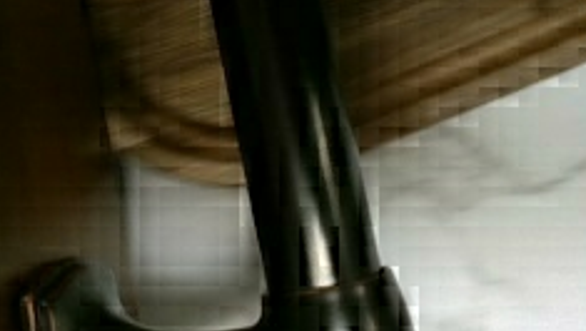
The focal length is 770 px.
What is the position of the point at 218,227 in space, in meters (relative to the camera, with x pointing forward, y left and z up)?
(0.220, 0.021, -0.018)

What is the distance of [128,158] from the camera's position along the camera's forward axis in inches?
8.63

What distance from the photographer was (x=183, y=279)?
221 mm

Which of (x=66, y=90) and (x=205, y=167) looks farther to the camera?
(x=205, y=167)

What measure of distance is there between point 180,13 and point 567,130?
4.34 inches

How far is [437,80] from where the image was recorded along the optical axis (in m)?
0.21

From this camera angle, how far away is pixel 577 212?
0.22 meters

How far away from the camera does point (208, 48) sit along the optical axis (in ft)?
0.68

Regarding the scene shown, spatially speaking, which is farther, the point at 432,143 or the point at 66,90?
the point at 432,143

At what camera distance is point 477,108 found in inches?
8.50

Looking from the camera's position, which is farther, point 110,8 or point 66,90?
point 110,8

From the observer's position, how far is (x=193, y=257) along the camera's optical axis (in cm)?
22.1

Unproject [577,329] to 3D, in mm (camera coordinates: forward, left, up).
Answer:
(217, -76, -44)

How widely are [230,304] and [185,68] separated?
68 millimetres

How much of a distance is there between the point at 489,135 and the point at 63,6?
4.71 inches

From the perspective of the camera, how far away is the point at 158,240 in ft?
0.72

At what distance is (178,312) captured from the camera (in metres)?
0.22

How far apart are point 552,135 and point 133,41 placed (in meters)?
0.12

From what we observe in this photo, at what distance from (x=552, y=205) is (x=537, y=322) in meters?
0.03

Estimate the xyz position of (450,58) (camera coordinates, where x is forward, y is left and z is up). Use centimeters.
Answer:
(20.7, -4.2, 2.9)

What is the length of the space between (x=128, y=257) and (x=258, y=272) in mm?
38
